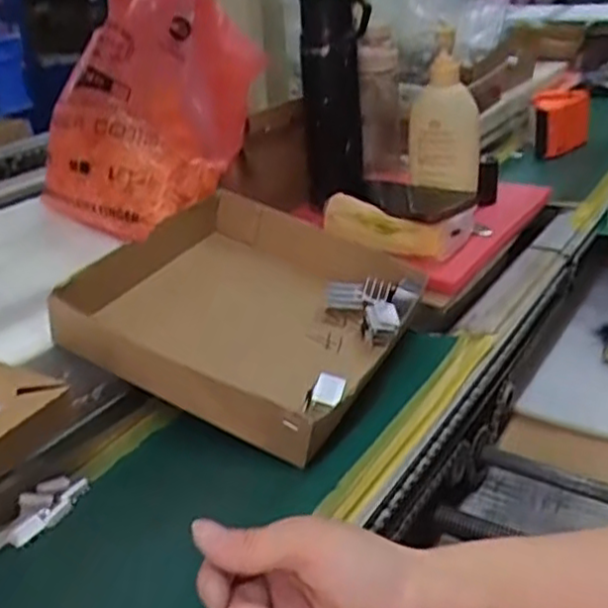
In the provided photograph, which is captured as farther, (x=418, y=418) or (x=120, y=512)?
(x=418, y=418)

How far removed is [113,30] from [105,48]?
19mm

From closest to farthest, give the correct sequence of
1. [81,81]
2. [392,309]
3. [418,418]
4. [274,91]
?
[418,418]
[392,309]
[81,81]
[274,91]

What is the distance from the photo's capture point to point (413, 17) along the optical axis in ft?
3.270

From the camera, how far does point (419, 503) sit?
19.27 inches

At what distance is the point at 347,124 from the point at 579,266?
302mm

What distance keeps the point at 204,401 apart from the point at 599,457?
359mm

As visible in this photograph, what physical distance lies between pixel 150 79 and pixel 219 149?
0.319 ft

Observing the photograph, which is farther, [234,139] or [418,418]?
[234,139]

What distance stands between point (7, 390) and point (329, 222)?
38.9 centimetres

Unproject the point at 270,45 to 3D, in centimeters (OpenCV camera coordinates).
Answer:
(-4.6, -36.2, 98.4)

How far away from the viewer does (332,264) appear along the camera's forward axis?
0.670m

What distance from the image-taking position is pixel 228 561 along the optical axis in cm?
32.9

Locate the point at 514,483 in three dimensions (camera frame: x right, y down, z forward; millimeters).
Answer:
(179, 153, 601)

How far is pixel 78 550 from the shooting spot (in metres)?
0.435

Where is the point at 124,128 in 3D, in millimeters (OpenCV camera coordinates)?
(-169, -165, 665)

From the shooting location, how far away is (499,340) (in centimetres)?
60.3

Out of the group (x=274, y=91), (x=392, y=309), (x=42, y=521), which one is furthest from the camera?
(x=274, y=91)

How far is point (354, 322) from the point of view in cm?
60.4

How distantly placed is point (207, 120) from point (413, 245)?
0.789ft

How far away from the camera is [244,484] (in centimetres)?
45.5

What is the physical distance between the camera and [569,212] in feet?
2.863

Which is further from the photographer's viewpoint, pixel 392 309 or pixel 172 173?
pixel 172 173
